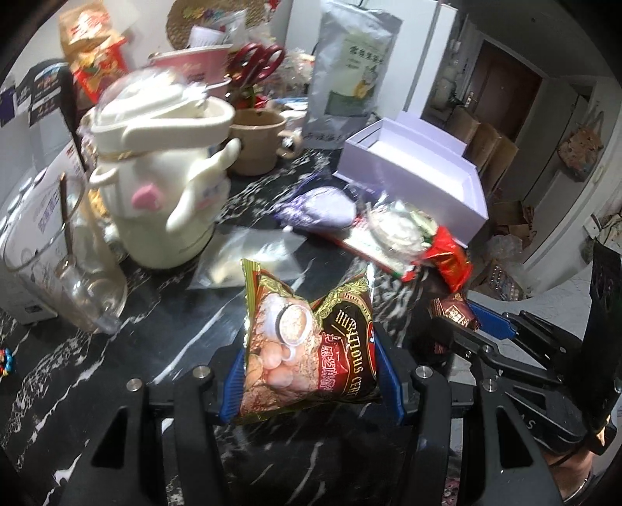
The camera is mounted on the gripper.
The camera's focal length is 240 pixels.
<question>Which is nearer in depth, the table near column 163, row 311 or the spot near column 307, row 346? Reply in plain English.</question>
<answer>The nearer one is the spot near column 307, row 346.</answer>
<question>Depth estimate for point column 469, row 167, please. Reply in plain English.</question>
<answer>Around 377 millimetres.</answer>
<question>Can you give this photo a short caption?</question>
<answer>A gripper closes around a colourful snack packet on a cluttered black marbled countertop.</answer>
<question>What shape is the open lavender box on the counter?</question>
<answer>The open lavender box is rectangular.</answer>
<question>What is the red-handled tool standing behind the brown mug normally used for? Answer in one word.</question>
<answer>Cutting</answer>
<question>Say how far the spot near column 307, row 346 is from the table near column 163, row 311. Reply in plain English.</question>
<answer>Straight line: 149 millimetres.</answer>
